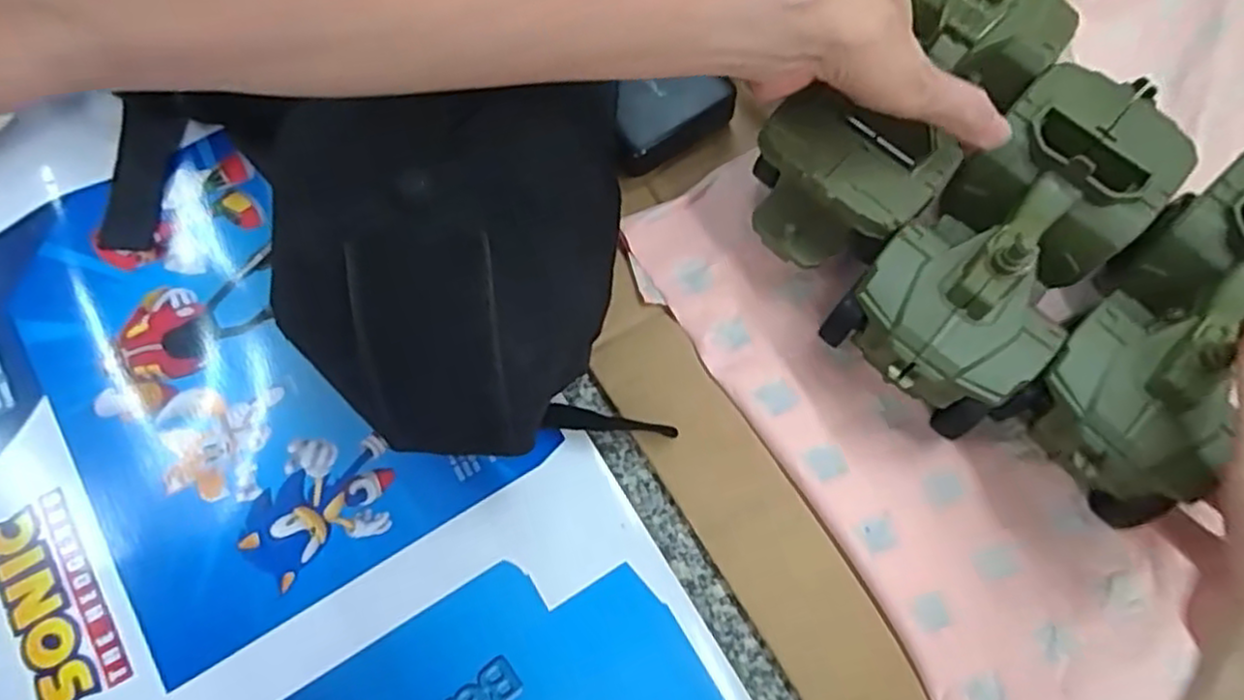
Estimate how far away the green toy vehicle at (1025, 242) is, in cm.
33.6
